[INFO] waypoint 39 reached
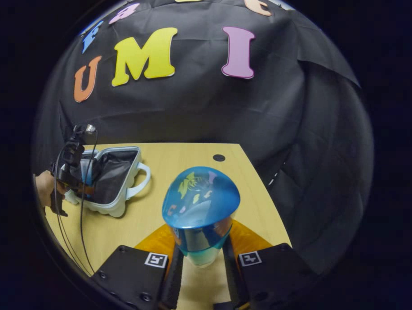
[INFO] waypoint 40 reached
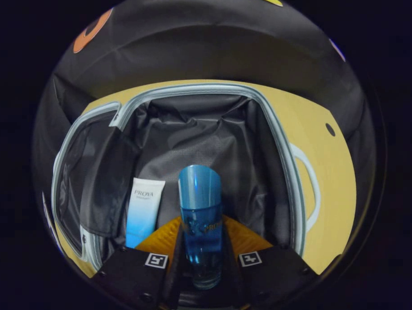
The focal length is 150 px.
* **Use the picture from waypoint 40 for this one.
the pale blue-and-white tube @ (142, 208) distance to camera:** 6.5 in
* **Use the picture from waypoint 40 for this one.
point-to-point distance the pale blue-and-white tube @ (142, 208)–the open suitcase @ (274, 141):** 7.9 in
